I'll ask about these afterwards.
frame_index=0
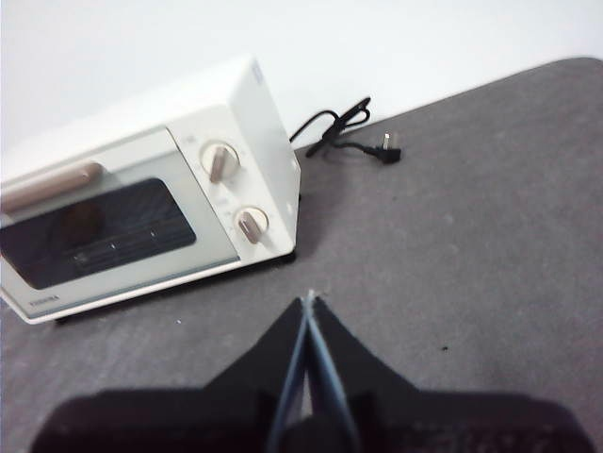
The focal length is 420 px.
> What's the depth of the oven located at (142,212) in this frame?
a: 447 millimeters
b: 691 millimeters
a
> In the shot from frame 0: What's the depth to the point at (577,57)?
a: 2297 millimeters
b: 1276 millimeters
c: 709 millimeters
c
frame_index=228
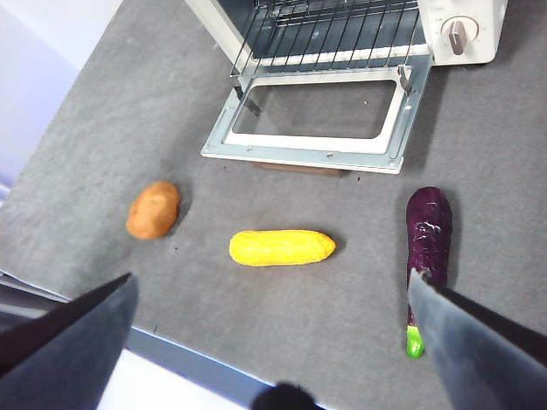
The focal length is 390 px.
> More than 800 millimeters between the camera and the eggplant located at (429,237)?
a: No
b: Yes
a
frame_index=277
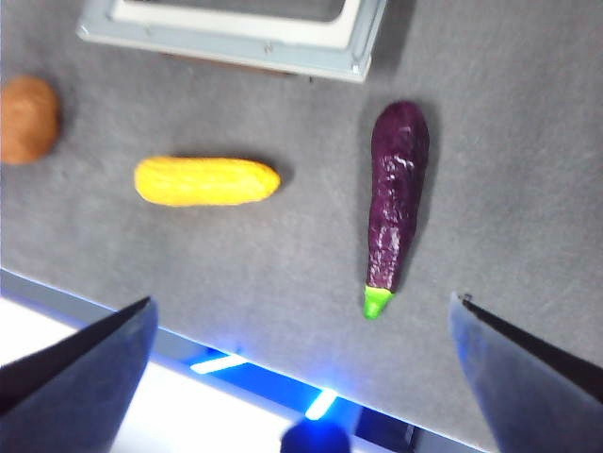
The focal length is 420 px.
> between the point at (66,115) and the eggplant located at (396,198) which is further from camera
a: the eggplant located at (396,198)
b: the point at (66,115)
b
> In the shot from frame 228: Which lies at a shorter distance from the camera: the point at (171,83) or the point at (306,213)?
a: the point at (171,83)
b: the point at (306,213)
b
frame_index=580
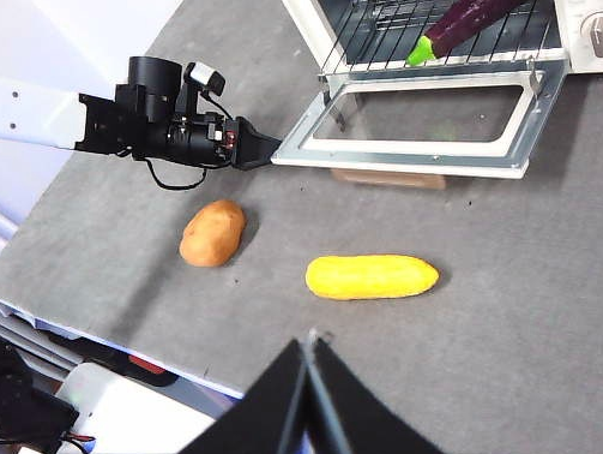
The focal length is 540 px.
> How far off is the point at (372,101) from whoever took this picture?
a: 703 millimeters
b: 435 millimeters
a
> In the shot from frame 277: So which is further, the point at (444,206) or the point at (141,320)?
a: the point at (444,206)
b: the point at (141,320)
a
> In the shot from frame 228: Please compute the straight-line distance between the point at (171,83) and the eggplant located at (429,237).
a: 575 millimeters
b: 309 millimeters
a
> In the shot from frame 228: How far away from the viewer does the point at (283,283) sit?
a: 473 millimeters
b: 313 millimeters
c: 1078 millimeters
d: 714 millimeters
a
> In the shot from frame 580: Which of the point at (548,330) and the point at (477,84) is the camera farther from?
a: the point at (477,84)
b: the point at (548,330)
a
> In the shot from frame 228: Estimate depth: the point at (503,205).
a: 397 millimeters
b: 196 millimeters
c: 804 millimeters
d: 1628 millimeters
a
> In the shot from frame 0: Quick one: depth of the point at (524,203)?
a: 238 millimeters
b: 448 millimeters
b
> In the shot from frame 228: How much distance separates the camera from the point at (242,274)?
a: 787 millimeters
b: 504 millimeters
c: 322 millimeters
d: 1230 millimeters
b
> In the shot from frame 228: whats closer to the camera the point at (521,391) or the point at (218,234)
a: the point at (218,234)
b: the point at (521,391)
b
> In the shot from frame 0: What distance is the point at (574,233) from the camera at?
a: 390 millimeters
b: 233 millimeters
a
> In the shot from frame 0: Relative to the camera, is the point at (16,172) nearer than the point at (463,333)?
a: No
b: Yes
a
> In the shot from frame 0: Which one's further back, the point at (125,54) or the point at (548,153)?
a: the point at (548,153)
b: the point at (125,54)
b
